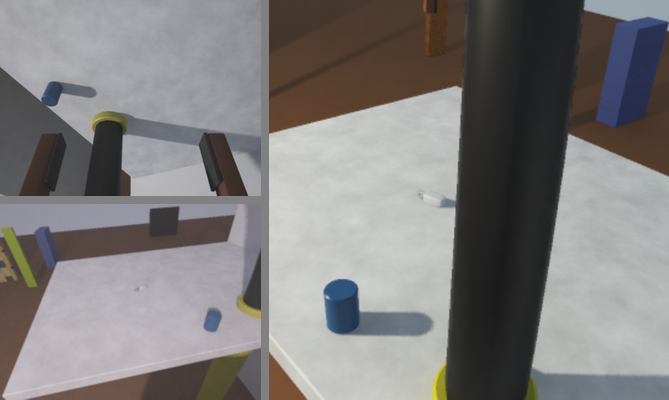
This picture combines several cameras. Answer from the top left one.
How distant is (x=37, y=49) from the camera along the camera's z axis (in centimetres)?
37.2

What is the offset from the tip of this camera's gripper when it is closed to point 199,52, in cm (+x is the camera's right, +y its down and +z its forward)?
(12.7, -10.9, 25.3)

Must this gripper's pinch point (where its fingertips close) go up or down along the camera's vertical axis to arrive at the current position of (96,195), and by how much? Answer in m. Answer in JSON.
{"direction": "down", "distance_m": 0.143}

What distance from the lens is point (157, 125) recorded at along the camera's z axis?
0.53 meters

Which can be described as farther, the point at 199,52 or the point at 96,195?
the point at 199,52

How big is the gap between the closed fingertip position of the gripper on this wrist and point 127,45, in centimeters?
27.2

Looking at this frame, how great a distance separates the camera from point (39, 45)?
0.37 meters

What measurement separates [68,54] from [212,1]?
0.26 meters

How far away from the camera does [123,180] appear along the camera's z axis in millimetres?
2372

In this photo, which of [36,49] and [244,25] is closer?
[244,25]

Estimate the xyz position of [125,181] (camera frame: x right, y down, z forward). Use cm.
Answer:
(-6.1, 99.2, 239.5)

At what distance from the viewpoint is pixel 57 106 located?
18.85 inches

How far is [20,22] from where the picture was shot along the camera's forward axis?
1.105 ft

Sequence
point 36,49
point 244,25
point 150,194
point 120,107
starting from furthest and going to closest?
point 150,194, point 120,107, point 36,49, point 244,25

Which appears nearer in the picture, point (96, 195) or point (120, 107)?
point (96, 195)

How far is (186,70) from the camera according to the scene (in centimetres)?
40.3

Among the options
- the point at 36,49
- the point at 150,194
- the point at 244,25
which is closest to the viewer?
the point at 244,25

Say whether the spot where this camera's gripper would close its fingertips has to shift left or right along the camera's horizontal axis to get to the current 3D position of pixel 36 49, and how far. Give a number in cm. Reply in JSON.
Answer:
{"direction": "left", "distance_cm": 17.6}

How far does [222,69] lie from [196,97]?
0.271 feet

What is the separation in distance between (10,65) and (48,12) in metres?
0.15

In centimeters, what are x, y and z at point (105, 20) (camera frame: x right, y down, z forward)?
(-4.2, -12.8, 33.4)

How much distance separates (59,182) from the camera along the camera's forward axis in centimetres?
72.8

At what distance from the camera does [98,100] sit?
1.520 ft

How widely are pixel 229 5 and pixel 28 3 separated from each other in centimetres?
31.5

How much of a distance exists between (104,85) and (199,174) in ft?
1.44

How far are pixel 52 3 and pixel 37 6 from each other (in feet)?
0.09

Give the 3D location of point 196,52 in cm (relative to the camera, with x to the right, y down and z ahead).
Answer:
(12.2, -8.4, 37.4)
